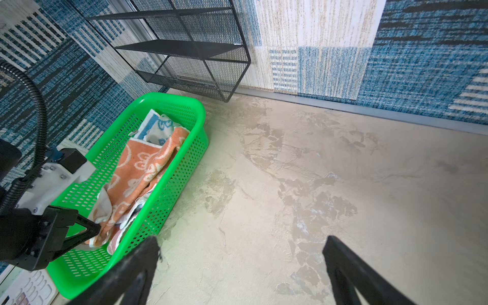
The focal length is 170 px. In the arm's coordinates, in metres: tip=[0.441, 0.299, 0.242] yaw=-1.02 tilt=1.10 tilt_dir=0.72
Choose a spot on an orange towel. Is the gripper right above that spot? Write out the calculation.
Orange towel: at (131, 168)
Spot straight below the gripper: (282, 267)
Gap right in the image ≈ -0.290 m
Gap up in the image ≈ 0.169 m
Image right, in the arm's axes = (cos(yaw), sin(yaw)) = (cos(-1.02), sin(-1.02)) = (0.523, -0.852)
Image up, in the arm's axes = (-sin(yaw), cos(yaw)) = (0.852, 0.523)
Move = gap right * image right + gap up * image up = -0.290 * (0.523, -0.852) + 0.169 * (0.852, 0.523) = (-0.008, 0.335) m
New position = tip + move = (0.441, 0.299) + (-0.008, 0.335) = (0.433, 0.634) m
Length of the move = sqrt((-0.008)^2 + 0.335^2) = 0.335 m
Lined up (within 0.02 m)? 0.335 >= 0.02, so no
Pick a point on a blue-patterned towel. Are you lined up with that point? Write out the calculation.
Blue-patterned towel: at (156, 128)
Spot straight below the gripper: (282, 267)
Gap right in the image ≈ -0.264 m
Gap up in the image ≈ 0.275 m
Image right, in the arm's axes = (cos(yaw), sin(yaw)) = (cos(-1.02), sin(-1.02)) = (0.523, -0.852)
Image up, in the arm's axes = (-sin(yaw), cos(yaw)) = (0.852, 0.523)
Move = gap right * image right + gap up * image up = -0.264 * (0.523, -0.852) + 0.275 * (0.852, 0.523) = (0.096, 0.369) m
New position = tip + move = (0.441, 0.299) + (0.096, 0.369) = (0.537, 0.668) m
Length of the move = sqrt(0.096^2 + 0.369^2) = 0.381 m
Lined up (within 0.02 m)? 0.381 >= 0.02, so no
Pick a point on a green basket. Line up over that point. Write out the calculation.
Green basket: at (80, 267)
Spot straight below the gripper: (282, 267)
Gap right in the image ≈ -0.343 m
Gap up in the image ≈ 0.002 m
Image right, in the arm's axes = (cos(yaw), sin(yaw)) = (cos(-1.02), sin(-1.02)) = (0.523, -0.852)
Image up, in the arm's axes = (-sin(yaw), cos(yaw)) = (0.852, 0.523)
Move = gap right * image right + gap up * image up = -0.343 * (0.523, -0.852) + 0.002 * (0.852, 0.523) = (-0.178, 0.293) m
New position = tip + move = (0.441, 0.299) + (-0.178, 0.293) = (0.263, 0.592) m
Length of the move = sqrt((-0.178)^2 + 0.293^2) = 0.343 m
Lined up already (within 0.02 m)? 0.343 >= 0.02, so no
